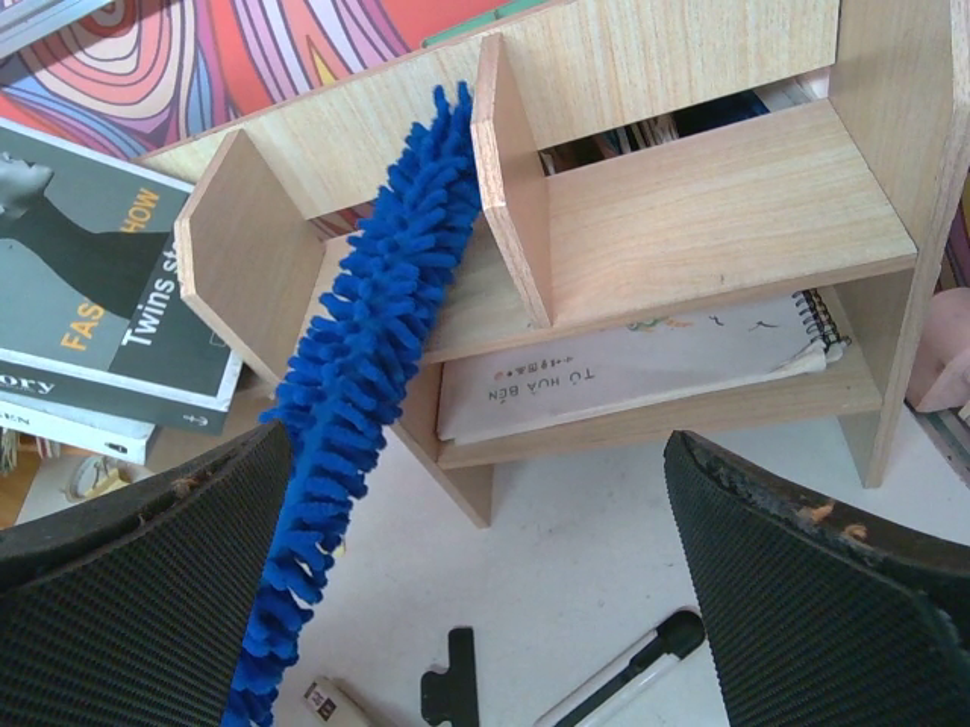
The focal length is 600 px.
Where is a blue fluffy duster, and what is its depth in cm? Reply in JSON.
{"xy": [355, 362], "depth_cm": 29.0}
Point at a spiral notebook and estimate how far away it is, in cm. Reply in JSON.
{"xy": [678, 356], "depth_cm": 42.9}
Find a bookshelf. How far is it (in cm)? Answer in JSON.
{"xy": [829, 193], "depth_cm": 32.5}
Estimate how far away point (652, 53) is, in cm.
34.9
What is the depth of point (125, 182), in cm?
40.7
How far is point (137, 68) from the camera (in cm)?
63.0
